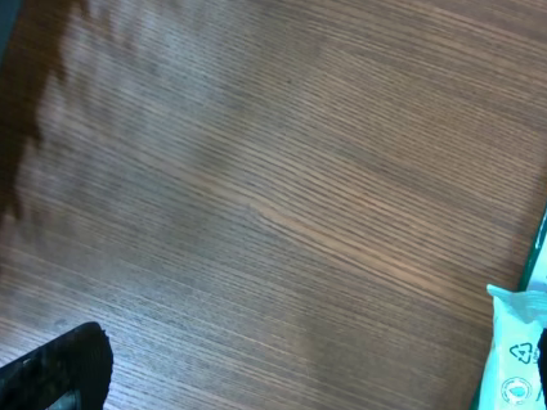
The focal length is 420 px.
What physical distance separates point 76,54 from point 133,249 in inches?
4.23

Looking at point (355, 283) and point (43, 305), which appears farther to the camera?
point (43, 305)

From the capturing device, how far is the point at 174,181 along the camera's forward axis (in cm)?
22.6

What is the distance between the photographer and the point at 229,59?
0.219 m

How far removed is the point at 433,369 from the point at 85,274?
0.189 meters

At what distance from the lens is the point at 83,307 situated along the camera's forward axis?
9.35 inches

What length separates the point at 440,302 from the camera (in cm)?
20.4

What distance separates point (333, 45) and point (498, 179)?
0.353 feet

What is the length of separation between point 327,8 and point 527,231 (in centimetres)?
15.2

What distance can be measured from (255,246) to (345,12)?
0.128 meters

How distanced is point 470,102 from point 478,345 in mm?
124

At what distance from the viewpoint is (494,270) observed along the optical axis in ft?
0.653

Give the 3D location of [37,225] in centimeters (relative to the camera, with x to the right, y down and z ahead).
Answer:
(-12.4, 1.1, 24.0)

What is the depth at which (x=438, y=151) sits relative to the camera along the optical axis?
202mm

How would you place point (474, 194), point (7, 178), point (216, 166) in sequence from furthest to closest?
point (7, 178), point (216, 166), point (474, 194)

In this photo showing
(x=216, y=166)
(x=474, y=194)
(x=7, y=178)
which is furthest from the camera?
(x=7, y=178)

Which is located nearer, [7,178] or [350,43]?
[350,43]

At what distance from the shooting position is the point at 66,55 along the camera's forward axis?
0.234 metres

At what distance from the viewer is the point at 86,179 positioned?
0.769ft

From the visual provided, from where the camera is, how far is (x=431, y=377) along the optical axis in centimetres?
20.7

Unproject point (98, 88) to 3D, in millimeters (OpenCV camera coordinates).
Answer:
(-91, -62, 231)

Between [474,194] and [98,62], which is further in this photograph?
[98,62]

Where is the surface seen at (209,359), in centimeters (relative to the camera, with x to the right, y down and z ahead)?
(-3.3, 8.1, 22.7)
